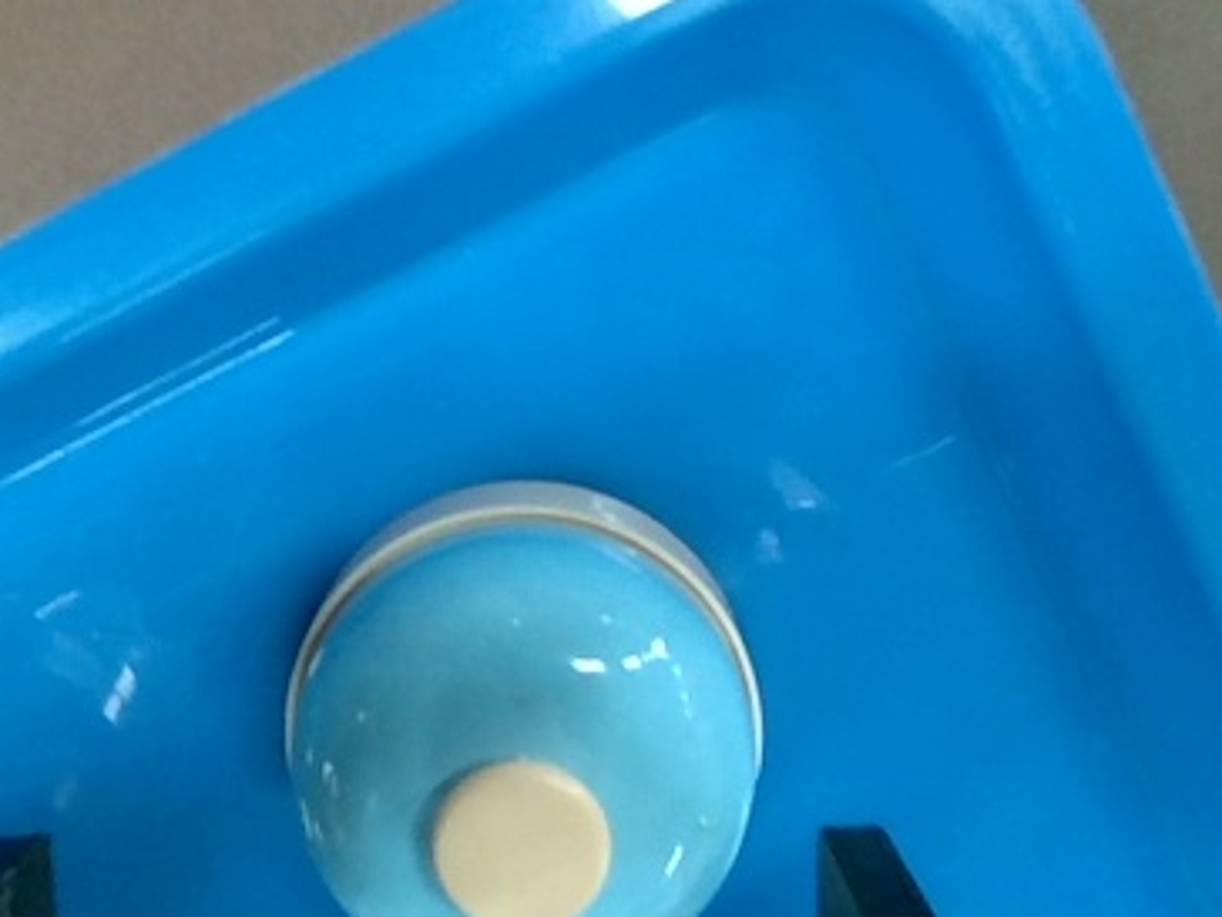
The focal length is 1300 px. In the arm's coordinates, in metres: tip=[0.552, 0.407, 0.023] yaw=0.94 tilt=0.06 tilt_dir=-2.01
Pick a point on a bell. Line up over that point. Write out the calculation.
Bell: at (522, 730)
Where the gripper would land: (435, 854)
Error right in the image ≈ 0.012 m
Error up in the image ≈ 0.021 m
Image right, in the arm's axes = (cos(yaw), sin(yaw)) = (cos(0.94), sin(0.94)) = (0.590, 0.808)
Image up, in the arm's axes = (-sin(yaw), cos(yaw)) = (-0.808, 0.590)
Move = error right × image right + error up × image up = 0.012 × (0.590, 0.808) + 0.021 × (-0.808, 0.590) = (-0.010, 0.022) m
New position = tip + move = (0.552, 0.407) + (-0.010, 0.022) = (0.542, 0.429) m
Length of the move = √((-0.010)² + 0.022²) = 0.024 m
Lined up before moving (within 0.02 m)? 0.024 ≥ 0.02, so no
